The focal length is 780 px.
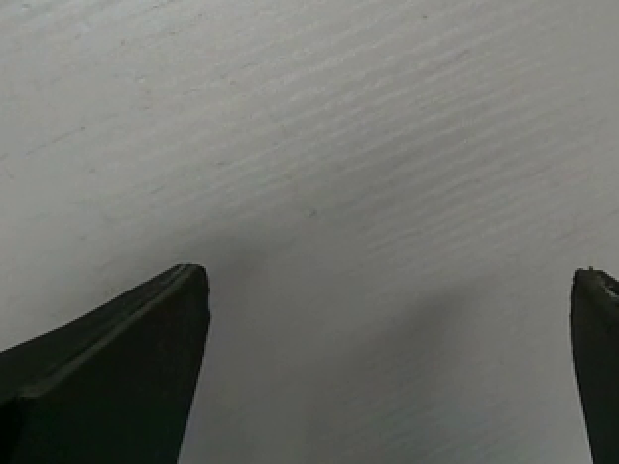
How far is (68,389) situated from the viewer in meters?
0.10

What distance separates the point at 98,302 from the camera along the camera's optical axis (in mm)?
217

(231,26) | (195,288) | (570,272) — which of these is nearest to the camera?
(195,288)

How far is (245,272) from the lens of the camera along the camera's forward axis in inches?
8.60

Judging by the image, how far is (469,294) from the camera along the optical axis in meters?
0.23

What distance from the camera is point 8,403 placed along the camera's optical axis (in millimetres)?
88

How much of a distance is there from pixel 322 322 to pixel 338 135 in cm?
5.3

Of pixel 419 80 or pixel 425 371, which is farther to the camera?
pixel 425 371

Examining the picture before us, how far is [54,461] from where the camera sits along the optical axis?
3.76 inches

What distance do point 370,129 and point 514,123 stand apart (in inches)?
1.63

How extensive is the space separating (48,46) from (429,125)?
9.9cm

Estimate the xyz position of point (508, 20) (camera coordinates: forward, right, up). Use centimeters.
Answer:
(20.7, 5.5, 5.8)

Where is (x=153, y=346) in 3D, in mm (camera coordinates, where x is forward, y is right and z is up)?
(127, -24, -18)

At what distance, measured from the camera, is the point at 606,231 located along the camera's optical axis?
0.22 metres

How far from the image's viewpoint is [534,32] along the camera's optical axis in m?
0.21

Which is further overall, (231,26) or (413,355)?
(413,355)

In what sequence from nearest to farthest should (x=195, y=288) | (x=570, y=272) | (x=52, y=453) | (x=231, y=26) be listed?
(x=52, y=453) → (x=195, y=288) → (x=231, y=26) → (x=570, y=272)

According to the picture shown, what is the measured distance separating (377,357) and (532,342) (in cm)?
4.7

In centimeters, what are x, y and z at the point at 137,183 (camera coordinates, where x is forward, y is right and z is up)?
(21.0, -4.4, 1.3)

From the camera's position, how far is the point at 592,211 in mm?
222

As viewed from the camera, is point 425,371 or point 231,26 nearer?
point 231,26

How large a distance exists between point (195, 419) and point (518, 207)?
110 millimetres
